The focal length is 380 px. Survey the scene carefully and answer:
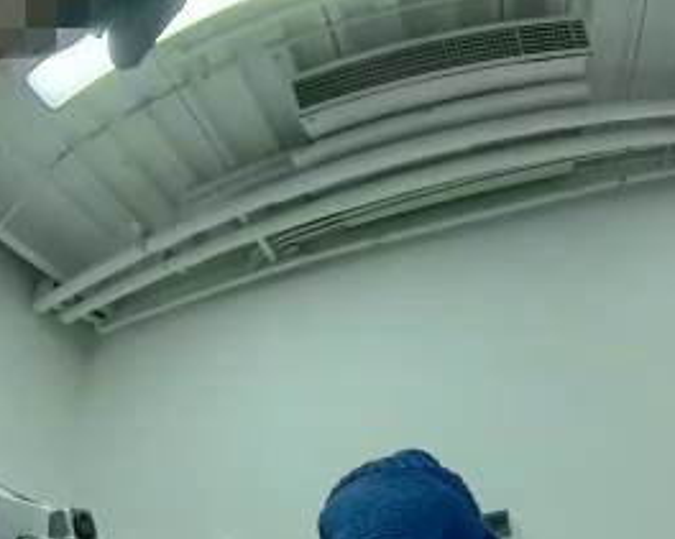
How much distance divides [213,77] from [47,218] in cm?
131.3

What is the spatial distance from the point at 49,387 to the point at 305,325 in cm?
167.8

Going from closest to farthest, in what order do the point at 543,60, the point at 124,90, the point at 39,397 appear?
the point at 543,60, the point at 124,90, the point at 39,397

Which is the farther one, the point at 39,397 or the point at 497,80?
the point at 39,397

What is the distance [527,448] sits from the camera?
1.24 m

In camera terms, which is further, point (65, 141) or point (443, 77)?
point (65, 141)

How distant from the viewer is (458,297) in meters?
1.76

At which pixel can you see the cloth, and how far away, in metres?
[395, 514], 0.086 metres

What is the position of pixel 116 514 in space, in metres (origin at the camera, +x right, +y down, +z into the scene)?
(-1.244, 1.225, 1.678)

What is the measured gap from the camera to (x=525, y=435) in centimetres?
127.3

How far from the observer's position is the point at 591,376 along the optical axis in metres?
1.32

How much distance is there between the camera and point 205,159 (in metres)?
2.06

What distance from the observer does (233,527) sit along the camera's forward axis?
1433mm

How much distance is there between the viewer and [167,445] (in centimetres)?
181.7

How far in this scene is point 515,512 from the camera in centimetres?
110.7

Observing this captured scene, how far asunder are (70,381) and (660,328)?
3326 mm

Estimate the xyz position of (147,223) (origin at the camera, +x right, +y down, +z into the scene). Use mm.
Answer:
(-1141, -308, 2312)

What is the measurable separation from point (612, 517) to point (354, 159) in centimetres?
179.2
